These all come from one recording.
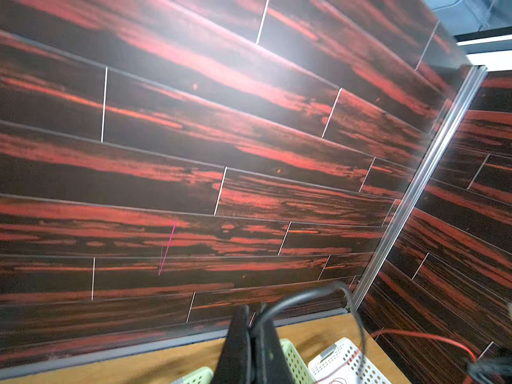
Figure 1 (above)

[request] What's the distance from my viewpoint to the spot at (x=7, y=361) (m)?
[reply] Approx. 0.443 m.
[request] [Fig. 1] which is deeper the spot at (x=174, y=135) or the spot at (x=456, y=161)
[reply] The spot at (x=456, y=161).
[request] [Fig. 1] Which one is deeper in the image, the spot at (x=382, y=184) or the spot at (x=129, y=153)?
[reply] The spot at (x=382, y=184).
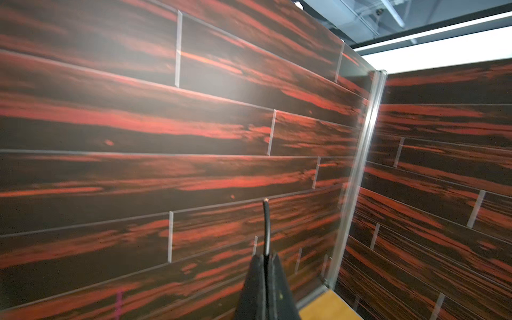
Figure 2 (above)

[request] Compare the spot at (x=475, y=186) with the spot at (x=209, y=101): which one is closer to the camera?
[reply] The spot at (x=209, y=101).
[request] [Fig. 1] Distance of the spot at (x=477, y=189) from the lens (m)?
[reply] Approx. 0.674 m.
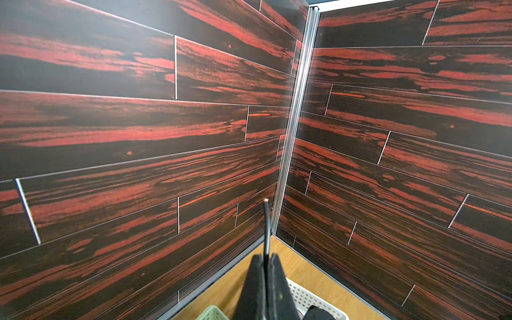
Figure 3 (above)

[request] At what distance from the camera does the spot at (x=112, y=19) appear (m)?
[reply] Approx. 0.272 m.
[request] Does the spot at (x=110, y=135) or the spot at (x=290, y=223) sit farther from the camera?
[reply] The spot at (x=290, y=223).
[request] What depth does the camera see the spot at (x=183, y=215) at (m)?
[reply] Approx. 0.493 m.
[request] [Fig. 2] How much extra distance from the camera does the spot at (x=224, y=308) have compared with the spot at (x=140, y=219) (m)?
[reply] Approx. 0.186 m.
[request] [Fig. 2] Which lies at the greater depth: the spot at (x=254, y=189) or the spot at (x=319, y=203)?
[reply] The spot at (x=319, y=203).
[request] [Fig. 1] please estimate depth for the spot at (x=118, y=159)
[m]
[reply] Approx. 0.384 m.
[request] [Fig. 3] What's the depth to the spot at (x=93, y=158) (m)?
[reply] Approx. 0.308 m.
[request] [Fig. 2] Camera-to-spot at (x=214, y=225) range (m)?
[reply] Approx. 0.431 m.
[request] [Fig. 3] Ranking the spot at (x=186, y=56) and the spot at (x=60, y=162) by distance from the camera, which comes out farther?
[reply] The spot at (x=186, y=56).
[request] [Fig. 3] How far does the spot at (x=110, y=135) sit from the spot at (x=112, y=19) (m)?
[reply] Approx. 0.170 m.
